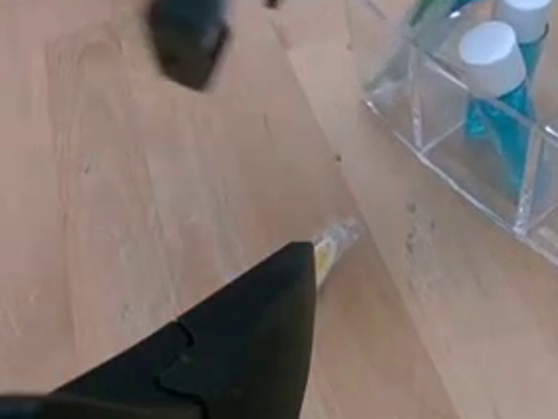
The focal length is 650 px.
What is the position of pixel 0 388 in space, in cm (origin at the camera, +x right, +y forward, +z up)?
(-11.5, 29.8, -7.5)

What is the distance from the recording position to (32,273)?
32.9 centimetres

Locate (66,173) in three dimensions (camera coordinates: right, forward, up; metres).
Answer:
(-0.111, 0.362, 0.020)

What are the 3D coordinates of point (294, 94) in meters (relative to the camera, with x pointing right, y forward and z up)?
(0.010, 0.365, 0.066)

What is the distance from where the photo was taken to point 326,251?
289mm

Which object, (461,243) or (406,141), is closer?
(461,243)

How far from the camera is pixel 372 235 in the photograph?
0.999 ft

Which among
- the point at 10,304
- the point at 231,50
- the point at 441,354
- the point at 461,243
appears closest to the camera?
the point at 441,354

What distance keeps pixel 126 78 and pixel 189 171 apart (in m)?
0.090

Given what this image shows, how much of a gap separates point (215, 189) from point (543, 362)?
17.8 cm

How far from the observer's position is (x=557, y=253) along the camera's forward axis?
11.01 inches

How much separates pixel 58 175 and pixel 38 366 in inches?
4.19

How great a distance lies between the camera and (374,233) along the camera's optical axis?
304 mm

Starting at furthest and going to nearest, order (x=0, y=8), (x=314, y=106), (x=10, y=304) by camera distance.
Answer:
(x=0, y=8)
(x=314, y=106)
(x=10, y=304)

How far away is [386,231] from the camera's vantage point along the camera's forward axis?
0.304m

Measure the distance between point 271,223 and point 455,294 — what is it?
96 mm

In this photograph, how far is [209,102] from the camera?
374 mm

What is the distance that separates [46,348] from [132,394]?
0.855 ft

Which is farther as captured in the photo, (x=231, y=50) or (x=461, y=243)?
(x=231, y=50)

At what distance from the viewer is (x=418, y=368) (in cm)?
26.5

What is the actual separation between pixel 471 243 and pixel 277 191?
0.101 m

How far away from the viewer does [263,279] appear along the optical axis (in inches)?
3.53

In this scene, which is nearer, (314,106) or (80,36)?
(314,106)
